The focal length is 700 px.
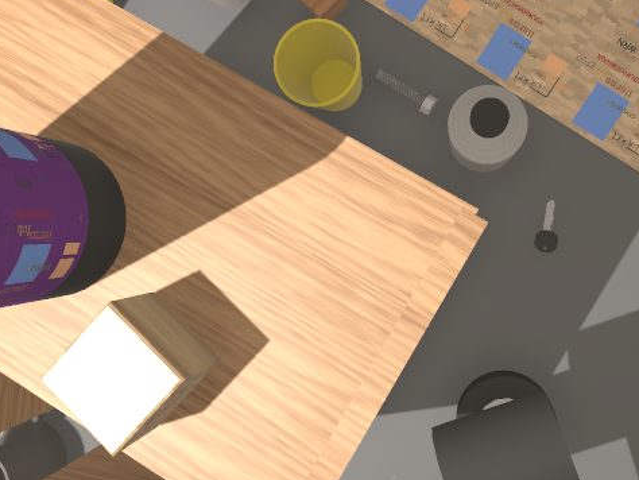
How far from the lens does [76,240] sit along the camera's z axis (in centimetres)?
34.7

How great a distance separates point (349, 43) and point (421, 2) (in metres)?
0.985

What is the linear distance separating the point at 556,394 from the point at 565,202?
182 mm

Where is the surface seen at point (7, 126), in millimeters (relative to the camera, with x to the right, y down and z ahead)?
(-177, -65, 408)

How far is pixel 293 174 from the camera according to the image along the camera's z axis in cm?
37.6

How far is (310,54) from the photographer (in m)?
0.658

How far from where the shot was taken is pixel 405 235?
36.5cm

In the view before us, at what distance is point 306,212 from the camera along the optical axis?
1.231 ft

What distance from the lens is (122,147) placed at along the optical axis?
395mm

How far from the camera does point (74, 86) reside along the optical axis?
0.400 metres

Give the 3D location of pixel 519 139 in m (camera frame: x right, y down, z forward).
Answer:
(0.164, -0.082, 0.563)

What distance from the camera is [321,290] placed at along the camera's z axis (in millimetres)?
374

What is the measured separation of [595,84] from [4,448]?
4.178ft

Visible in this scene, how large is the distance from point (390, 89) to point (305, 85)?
8.3cm

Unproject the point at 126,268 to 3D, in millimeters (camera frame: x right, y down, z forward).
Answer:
(-107, 16, 396)

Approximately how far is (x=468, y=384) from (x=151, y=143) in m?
0.415

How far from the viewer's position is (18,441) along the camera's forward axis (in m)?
0.704
